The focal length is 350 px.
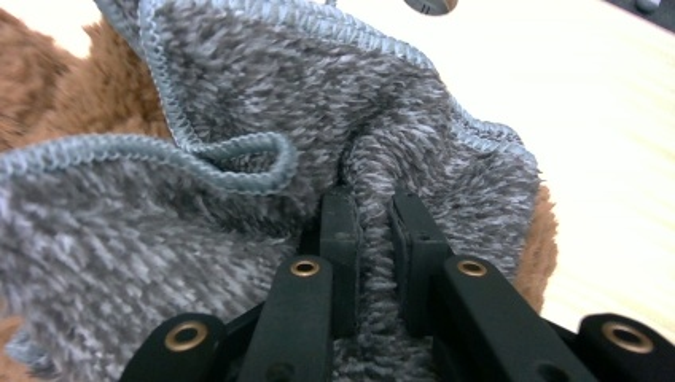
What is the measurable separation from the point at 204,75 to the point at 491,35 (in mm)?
256

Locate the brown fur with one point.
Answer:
[62,86]

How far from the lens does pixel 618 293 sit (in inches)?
8.59

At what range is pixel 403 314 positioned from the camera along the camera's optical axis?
0.083 metres

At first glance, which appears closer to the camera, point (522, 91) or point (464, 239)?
point (464, 239)

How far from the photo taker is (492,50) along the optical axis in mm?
272

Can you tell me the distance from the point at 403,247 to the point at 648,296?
236 millimetres

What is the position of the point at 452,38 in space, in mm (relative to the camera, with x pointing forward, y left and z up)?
(271, -91, 119)

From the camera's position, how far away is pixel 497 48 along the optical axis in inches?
10.77

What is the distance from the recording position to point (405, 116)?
0.384ft

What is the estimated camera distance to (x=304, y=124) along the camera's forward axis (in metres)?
0.111

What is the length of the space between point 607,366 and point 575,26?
332mm

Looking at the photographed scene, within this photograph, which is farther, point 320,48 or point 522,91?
point 522,91

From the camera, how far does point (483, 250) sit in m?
0.110

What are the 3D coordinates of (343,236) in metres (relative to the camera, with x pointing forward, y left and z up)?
(0.080, -0.001, -0.011)

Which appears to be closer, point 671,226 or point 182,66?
point 182,66

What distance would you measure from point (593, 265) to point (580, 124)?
10.5cm

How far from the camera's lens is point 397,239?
0.287ft
